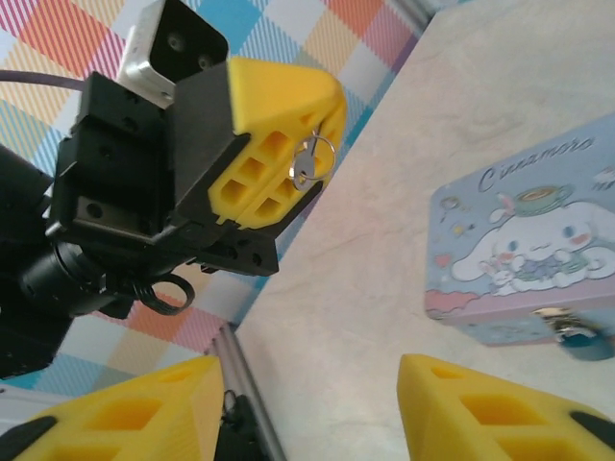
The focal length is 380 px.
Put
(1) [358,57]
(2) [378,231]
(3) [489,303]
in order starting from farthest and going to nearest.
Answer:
(1) [358,57] → (2) [378,231] → (3) [489,303]

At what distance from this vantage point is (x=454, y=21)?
62.6cm

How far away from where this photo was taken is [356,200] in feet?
1.974

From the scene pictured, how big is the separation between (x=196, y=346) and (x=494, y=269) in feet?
2.131

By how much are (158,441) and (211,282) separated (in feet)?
2.317

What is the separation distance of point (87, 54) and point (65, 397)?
1.967ft

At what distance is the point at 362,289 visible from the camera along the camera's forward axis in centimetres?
48.5

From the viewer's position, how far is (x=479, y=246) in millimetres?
284

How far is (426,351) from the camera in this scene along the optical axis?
36.7 cm

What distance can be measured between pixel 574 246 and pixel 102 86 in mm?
268

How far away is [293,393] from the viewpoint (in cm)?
49.7

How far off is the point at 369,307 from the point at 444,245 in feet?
0.569

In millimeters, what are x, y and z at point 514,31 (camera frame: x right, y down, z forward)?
(277, -263, 489)

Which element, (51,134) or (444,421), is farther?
(51,134)

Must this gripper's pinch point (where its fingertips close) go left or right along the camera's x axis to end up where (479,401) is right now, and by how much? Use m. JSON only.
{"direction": "right", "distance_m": 0.032}

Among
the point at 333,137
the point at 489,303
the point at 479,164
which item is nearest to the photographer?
the point at 333,137

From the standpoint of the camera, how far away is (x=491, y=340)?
0.305 m

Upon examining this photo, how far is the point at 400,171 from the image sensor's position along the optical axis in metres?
0.544

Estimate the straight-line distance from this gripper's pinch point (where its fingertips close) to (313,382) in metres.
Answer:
0.414

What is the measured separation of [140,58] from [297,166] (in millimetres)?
103

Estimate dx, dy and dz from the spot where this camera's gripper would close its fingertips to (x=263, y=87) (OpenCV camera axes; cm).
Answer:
(-1.5, -8.4, 3.5)

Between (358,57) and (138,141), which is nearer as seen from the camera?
(138,141)

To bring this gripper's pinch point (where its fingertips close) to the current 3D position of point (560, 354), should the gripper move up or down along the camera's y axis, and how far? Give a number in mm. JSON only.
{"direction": "down", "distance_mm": 56}

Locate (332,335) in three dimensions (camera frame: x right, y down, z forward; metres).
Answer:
(0.039, 0.135, 0.490)

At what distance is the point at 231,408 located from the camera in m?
0.565

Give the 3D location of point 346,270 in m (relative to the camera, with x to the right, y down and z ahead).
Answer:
(0.061, 0.054, 0.533)
